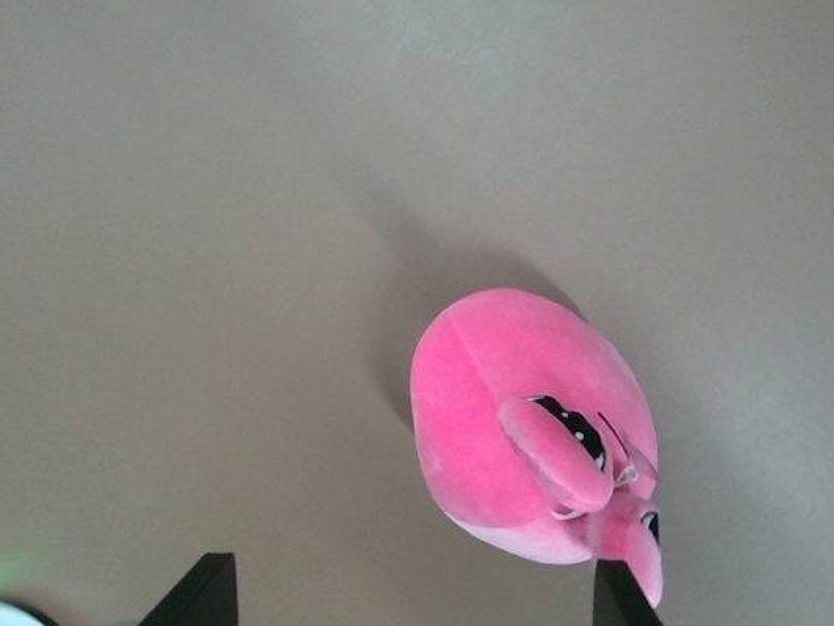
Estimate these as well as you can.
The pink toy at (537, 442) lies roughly 10.9 cm from the fingertips.
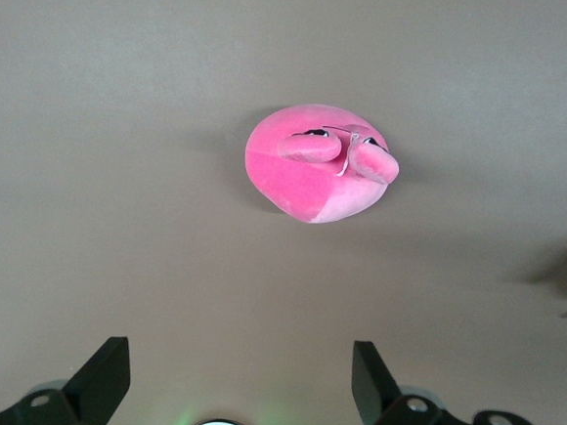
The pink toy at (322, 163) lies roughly 26.5 cm from the fingertips.
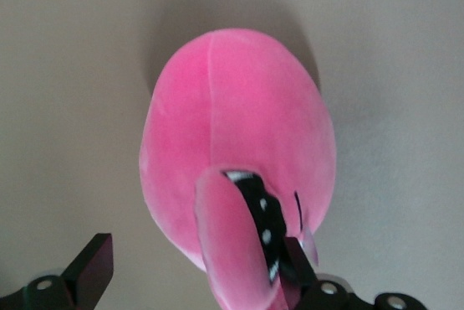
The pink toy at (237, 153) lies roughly 6.1 cm from the fingertips.
